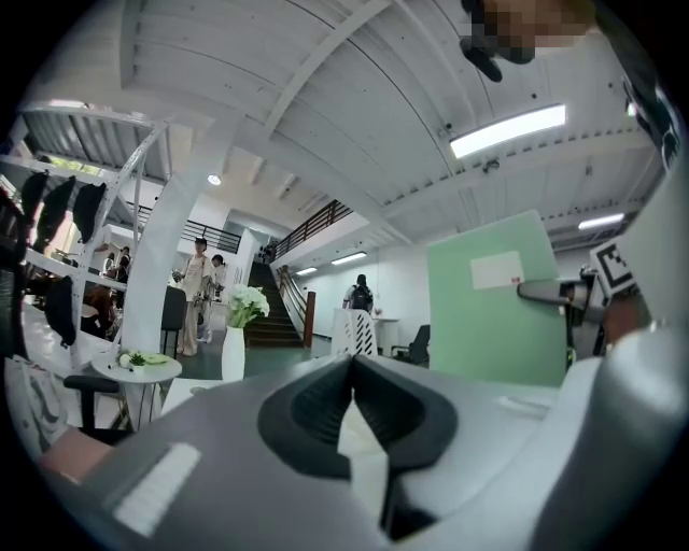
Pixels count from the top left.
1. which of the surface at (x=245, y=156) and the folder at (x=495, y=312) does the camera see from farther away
the surface at (x=245, y=156)
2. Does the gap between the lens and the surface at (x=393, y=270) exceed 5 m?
Nope
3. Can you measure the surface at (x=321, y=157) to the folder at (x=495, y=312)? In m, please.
They're about 2.21 m apart.
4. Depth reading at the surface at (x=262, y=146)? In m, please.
The surface at (x=262, y=146) sits about 1.32 m away.
